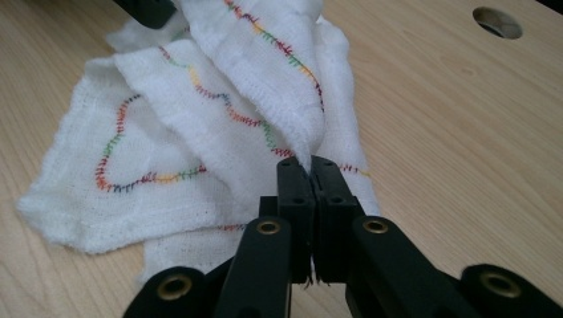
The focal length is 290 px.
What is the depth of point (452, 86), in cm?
22.1
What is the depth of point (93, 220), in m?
0.131
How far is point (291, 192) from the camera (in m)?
0.081
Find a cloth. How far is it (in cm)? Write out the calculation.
Pixel: (122, 176)
Opposite edges: (43, 163), (352, 107)
Span in pixels = √((352 − 43)² + (163 − 107)²) = 314 px
Real span ≈ 15.7 cm
Depth = focal length × real span / span in pixels = 290 × 15.7 / 314 = 14.5 cm
